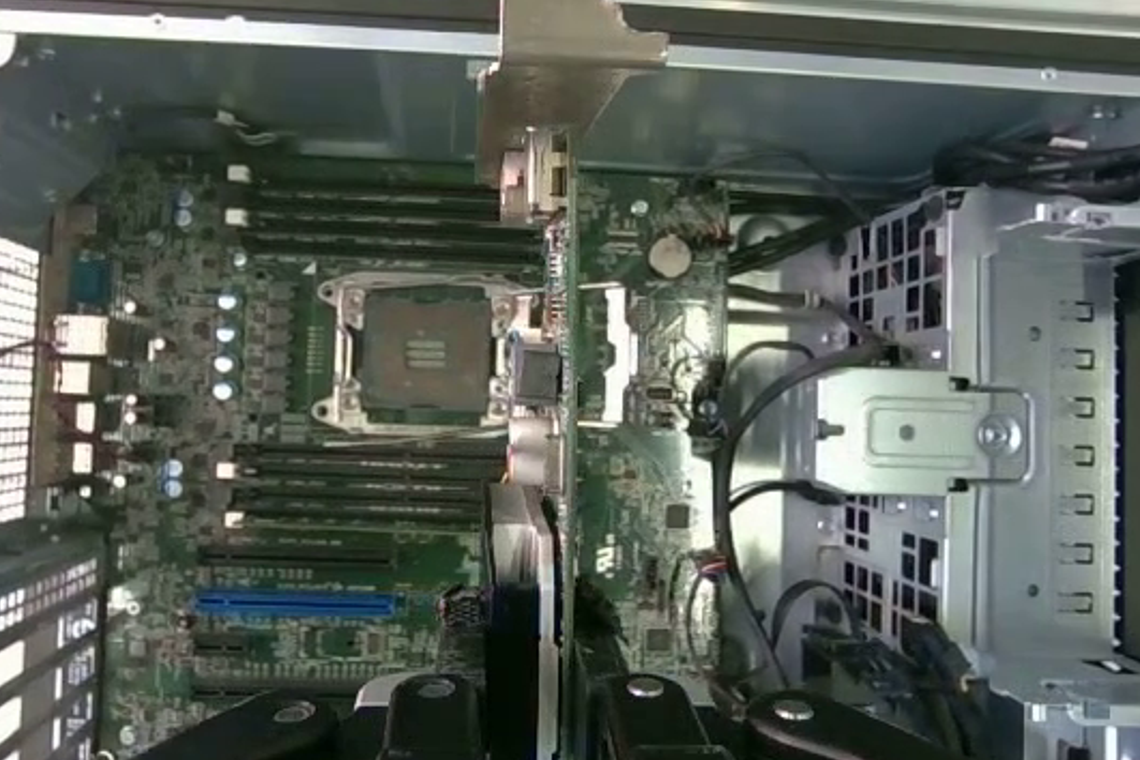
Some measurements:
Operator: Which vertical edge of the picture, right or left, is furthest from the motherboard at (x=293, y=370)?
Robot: right
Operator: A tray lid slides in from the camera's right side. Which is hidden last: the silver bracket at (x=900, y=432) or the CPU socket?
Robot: the CPU socket
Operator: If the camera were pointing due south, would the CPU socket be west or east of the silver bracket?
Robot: east
